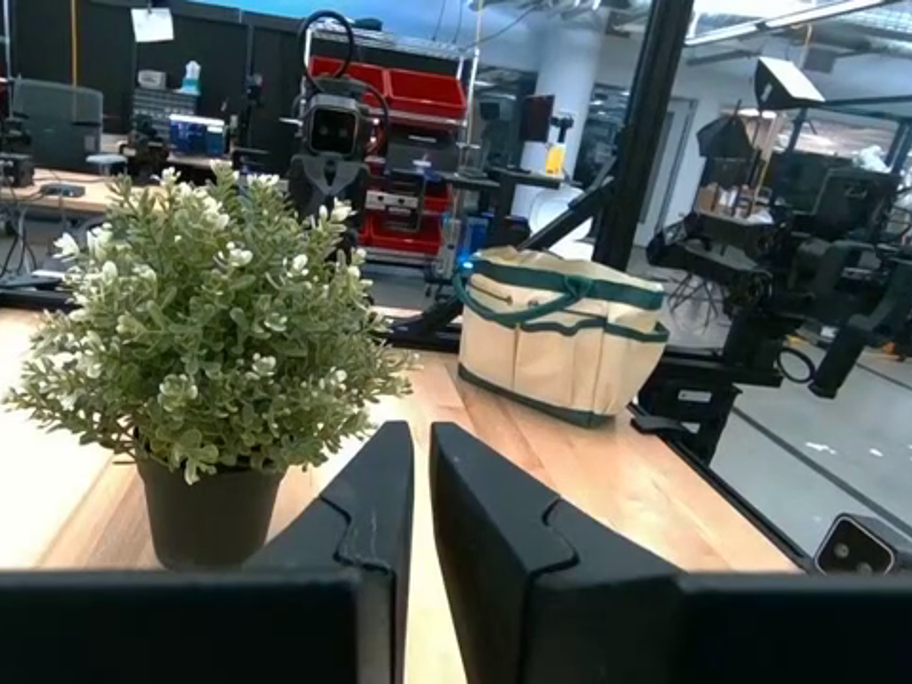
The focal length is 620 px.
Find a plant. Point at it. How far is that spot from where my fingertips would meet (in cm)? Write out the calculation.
Where the fingertips would meet: pixel (425, 455), depth ~ 11.0 cm
Plant: pixel (213, 367), depth ~ 25.4 cm
Forward = object depth - fingertip depth = 25.4 - 11.0 = 14.4 cm
Right of the fingertips ~ -7.4 cm
Down from the fingertips ~ -1.1 cm
Straight-line distance = sqrt(forward**2 + right**2 + down**2) = sqrt(14.4**2 + (-7.4)**2 + (-1.1)**2) = 16.2 cm
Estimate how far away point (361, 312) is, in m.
0.290
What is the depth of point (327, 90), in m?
0.605
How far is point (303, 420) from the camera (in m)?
0.274
